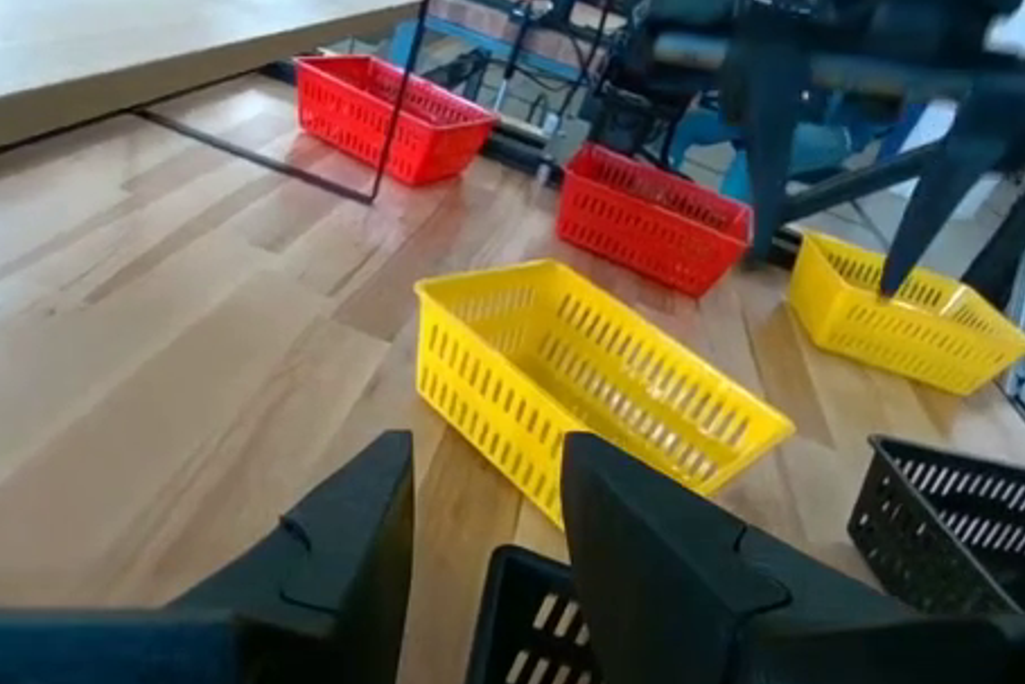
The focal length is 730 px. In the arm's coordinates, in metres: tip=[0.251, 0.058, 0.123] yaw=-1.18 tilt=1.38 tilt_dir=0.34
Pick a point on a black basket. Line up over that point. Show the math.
Black basket: at (987, 538)
Where the gripper would land: below the image
Offset right in the image ≈ 0.327 m
Offset up in the image ≈ 0.188 m
Image right, in the arm's axes = (cos(yaw), sin(yaw)) = (cos(-1.18), sin(-1.18)) = (0.381, -0.925)
Image up, in the arm's axes = (-sin(yaw), cos(yaw)) = (0.925, 0.381)
Move = offset right * image right + offset up * image up = 0.327 * (0.381, -0.925) + 0.188 * (0.925, 0.381) = (0.298, -0.231) m
Target = tip + move = (0.251, 0.058) + (0.298, -0.231) = (0.549, -0.173) m
Length of the move = sqrt(0.298^2 + (-0.231)^2) = 0.377 m
Already lined up (within 0.02 m)? 0.377 >= 0.02, so no
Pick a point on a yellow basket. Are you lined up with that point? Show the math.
Yellow basket: at (601, 380)
Where the gripper would land: below the image
Offset right in the image ≈ 0.114 m
Offset up in the image ≈ 0.237 m
Image right, in the arm's axes = (cos(yaw), sin(yaw)) = (cos(-1.18), sin(-1.18)) = (0.381, -0.925)
Image up, in the arm's axes = (-sin(yaw), cos(yaw)) = (0.925, 0.381)
Move = offset right * image right + offset up * image up = 0.114 * (0.381, -0.925) + 0.237 * (0.925, 0.381) = (0.263, -0.015) m
Target = tip + move = (0.251, 0.058) + (0.263, -0.015) = (0.514, 0.043) m
Length of the move = sqrt(0.263^2 + (-0.015)^2) = 0.263 m
Lined up (within 0.02 m)? 0.263 >= 0.02, so no
